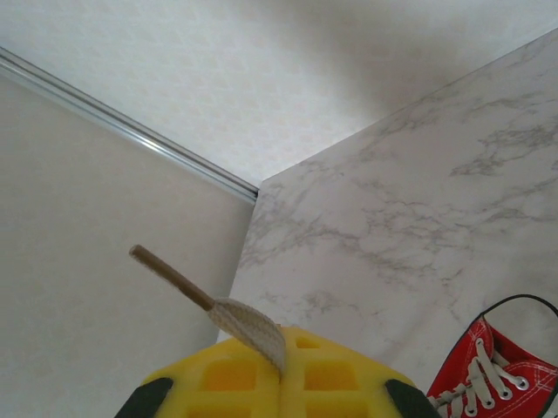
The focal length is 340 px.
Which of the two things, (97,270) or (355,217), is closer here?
(355,217)

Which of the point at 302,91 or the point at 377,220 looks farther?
the point at 302,91

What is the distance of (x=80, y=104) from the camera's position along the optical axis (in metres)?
0.767

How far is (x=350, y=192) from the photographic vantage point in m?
0.618

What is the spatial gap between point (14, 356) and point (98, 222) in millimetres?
291

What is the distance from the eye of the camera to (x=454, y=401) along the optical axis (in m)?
0.289

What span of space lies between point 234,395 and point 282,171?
83.2 cm

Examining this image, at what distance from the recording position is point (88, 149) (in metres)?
0.782

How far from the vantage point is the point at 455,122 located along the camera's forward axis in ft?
1.607

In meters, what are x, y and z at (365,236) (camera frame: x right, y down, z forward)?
(0.137, 0.039, 0.541)

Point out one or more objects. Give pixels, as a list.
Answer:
- lace (240, 322)

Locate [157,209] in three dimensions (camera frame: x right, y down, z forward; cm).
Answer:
(-30.1, -0.6, 84.9)

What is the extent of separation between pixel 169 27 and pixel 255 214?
1.578 feet

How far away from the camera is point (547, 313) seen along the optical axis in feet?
0.895

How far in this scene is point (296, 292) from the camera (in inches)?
24.59

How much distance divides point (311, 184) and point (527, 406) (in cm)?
53.3

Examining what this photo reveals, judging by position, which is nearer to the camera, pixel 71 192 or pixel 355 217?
pixel 355 217

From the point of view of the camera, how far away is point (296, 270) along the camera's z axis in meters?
0.652
